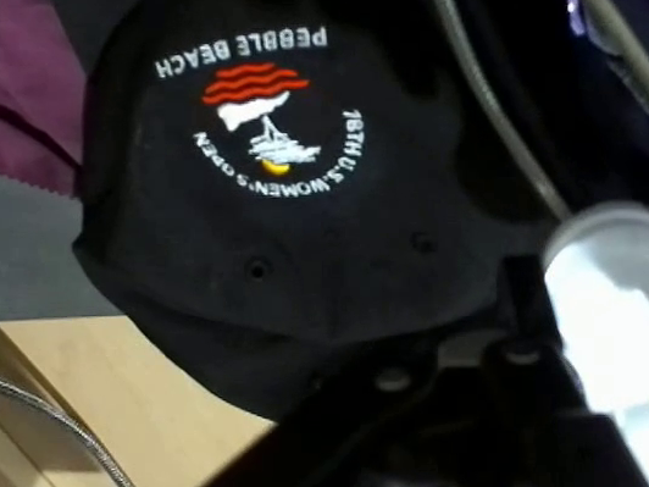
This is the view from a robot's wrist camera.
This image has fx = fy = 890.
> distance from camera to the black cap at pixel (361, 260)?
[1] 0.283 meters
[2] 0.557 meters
1
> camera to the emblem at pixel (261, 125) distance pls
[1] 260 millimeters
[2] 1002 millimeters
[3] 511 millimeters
1
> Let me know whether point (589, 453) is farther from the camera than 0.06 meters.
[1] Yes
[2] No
1
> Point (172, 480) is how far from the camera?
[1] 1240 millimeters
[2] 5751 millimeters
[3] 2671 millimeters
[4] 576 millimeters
4
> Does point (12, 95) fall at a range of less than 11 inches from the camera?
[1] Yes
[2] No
2
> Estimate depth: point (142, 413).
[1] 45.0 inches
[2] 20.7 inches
2
